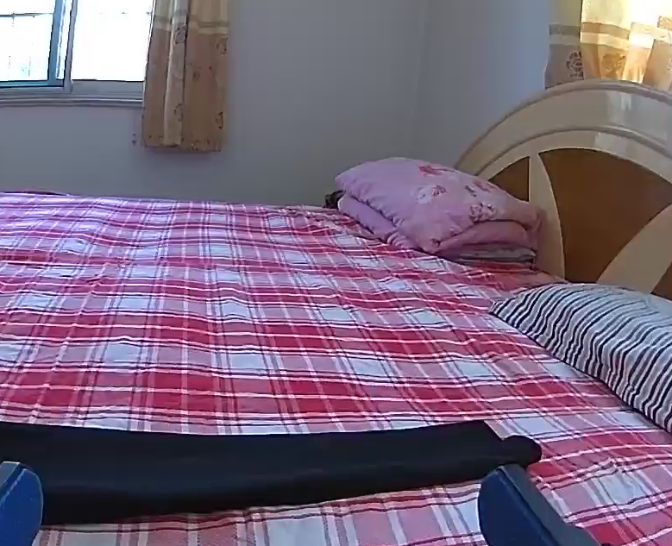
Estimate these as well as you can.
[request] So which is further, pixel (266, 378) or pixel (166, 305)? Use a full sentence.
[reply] Looking at pixel (266, 378) and pixel (166, 305), the one further back is pixel (166, 305).
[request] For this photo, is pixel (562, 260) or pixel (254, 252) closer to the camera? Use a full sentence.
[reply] Of pixel (562, 260) and pixel (254, 252), the camera is closer to pixel (254, 252).
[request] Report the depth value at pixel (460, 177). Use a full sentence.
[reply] Looking through the camera, pixel (460, 177) is about 1.50 m away.
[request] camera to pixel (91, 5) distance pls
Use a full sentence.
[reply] As far as I can tell, pixel (91, 5) is 2.14 m from the camera.
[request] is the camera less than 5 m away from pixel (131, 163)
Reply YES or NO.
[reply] YES
